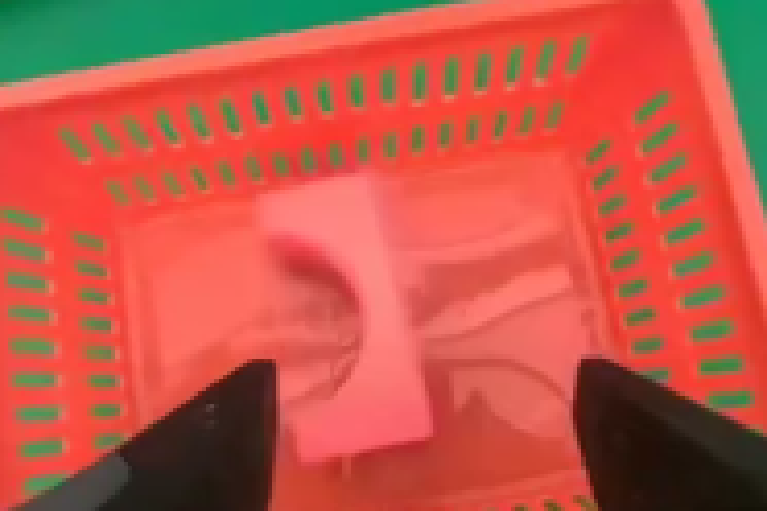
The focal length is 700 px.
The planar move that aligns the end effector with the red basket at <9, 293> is 0.084 m left and 0.002 m up.
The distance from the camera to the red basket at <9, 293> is 0.147 m.
